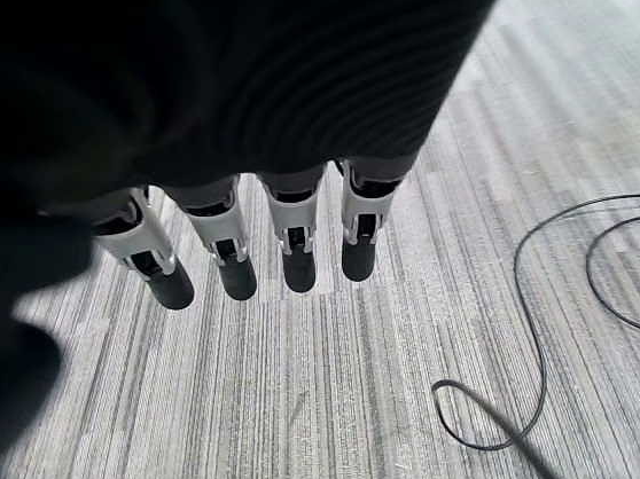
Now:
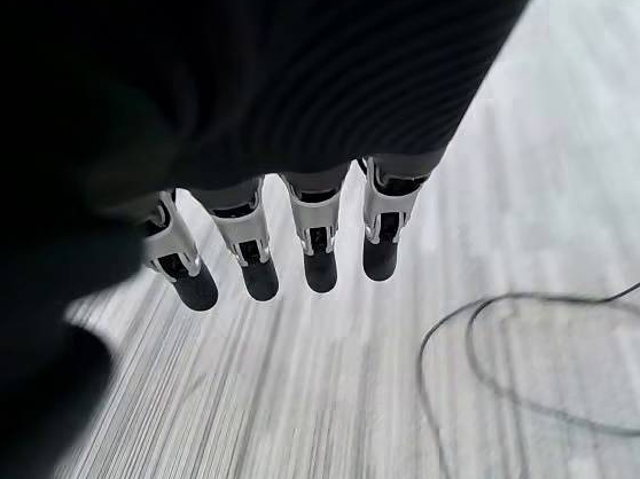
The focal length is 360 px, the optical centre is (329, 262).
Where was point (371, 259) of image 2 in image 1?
on the gripper
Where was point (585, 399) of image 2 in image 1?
out of view
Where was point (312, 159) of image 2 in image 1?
on the gripper
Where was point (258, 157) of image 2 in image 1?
on the gripper
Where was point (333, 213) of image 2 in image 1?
moved
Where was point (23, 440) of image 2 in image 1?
on the gripper
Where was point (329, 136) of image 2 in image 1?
on the gripper
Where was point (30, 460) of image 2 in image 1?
on the gripper
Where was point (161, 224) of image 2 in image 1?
on the gripper
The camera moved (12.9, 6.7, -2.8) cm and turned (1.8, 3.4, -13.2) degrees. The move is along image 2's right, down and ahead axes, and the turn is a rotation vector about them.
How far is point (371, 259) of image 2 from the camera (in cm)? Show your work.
Same point in image 1: it moves with the camera, so can't triangulate
Depth by eye ≈ 15.6 cm
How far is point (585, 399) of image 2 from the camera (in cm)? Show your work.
Same point in image 1: out of view, so can't triangulate
Depth by eye ≈ 51.2 cm
